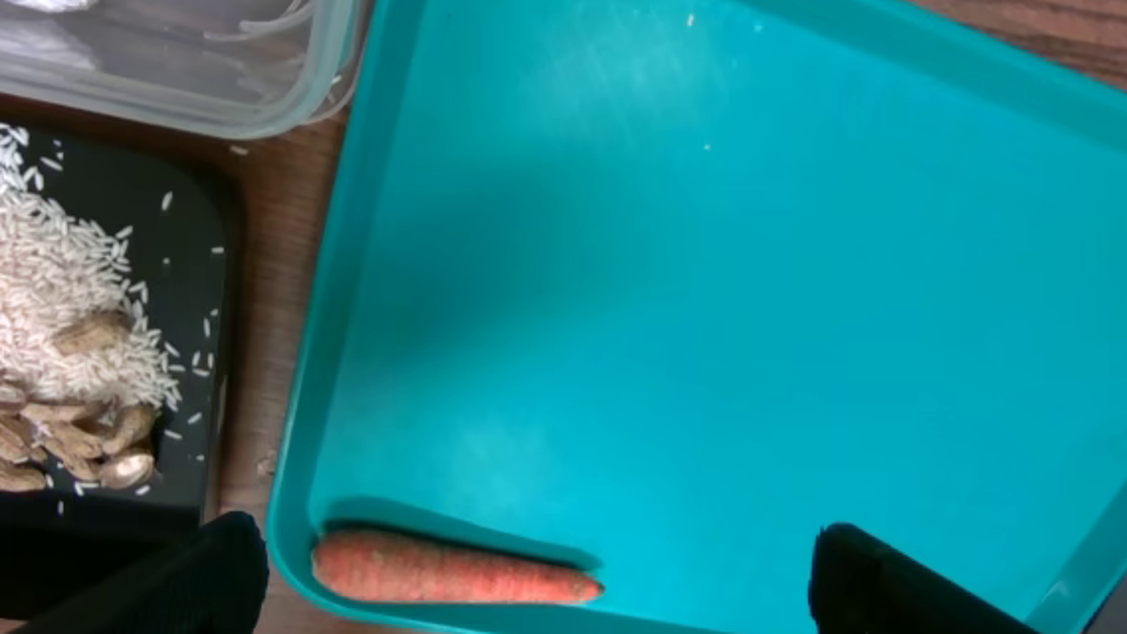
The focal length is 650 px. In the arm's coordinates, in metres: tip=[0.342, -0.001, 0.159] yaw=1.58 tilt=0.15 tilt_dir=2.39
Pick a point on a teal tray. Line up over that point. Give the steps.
Teal tray: pixel (743, 286)
Spot straight below the gripper: (495, 263)
Offset right in the picture ~ 0.100 m
Offset up in the picture ~ -0.011 m
Picture right, in the arm's axes = (cos(yaw), sin(yaw)) = (cos(1.58), sin(1.58)) = (-0.009, 1.000)
Picture up, in the arm's axes = (-sin(yaw), cos(yaw)) = (-1.000, -0.009)
Move = offset right * picture right + offset up * picture up = 0.100 * (-0.009, 1.000) + (-0.011) * (-1.000, -0.009) = (0.010, 0.100) m
Goal = tip + move = (0.342, -0.001) + (0.010, 0.100) = (0.352, 0.099) m
Length of the move = sqrt(0.010**2 + 0.100**2) = 0.100 m
Lined up to begin with (within 0.02 m)? 0.100 >= 0.02, so no
